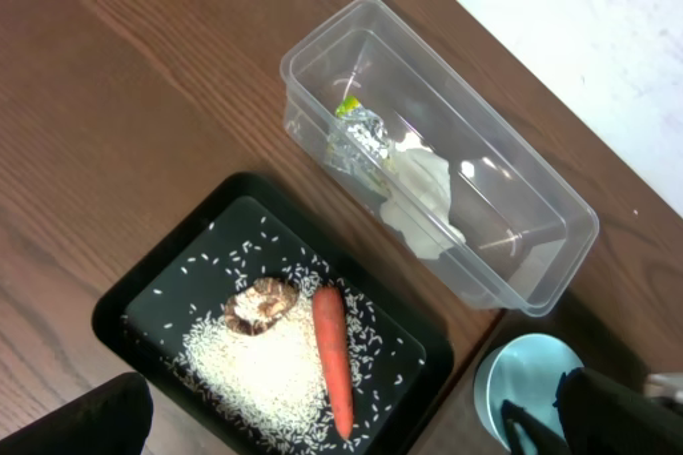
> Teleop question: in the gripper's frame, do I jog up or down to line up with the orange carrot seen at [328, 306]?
down
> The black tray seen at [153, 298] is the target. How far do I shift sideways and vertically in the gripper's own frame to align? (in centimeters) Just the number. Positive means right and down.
-17.7, 14.0
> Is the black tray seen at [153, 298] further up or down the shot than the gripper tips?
up
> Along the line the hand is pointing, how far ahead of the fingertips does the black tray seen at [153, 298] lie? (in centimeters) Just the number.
24.5
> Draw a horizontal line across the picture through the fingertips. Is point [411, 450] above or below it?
below
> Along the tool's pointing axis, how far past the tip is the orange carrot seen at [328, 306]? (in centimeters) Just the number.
25.4
